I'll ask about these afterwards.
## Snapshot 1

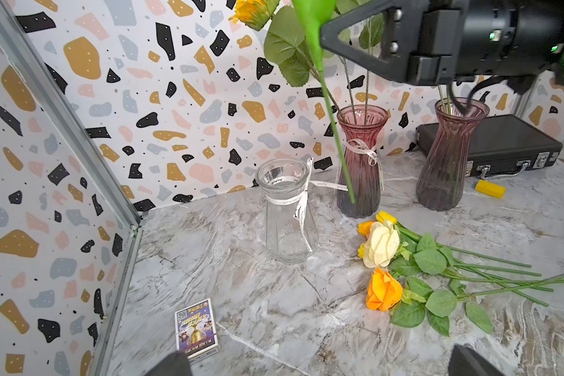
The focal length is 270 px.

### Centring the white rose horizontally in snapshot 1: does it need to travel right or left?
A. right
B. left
B

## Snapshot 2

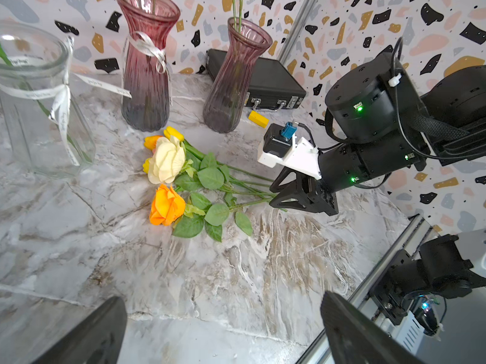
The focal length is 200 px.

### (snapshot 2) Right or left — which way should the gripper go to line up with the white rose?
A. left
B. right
A

